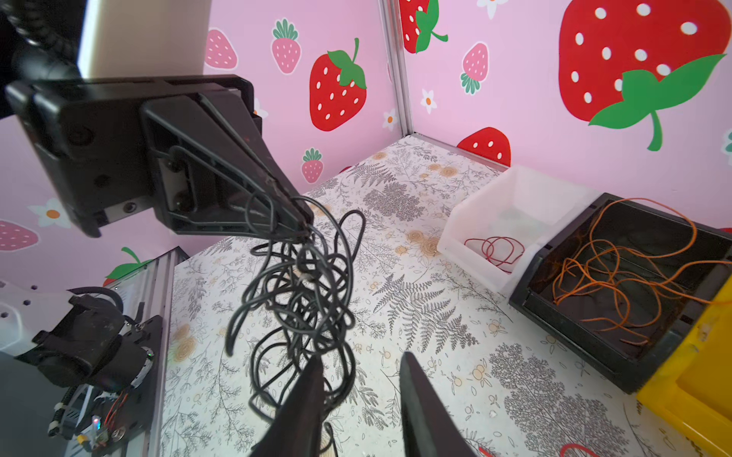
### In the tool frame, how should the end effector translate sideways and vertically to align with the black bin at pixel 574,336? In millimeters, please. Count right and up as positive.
(225, -132)

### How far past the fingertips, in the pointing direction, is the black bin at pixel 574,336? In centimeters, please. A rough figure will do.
12

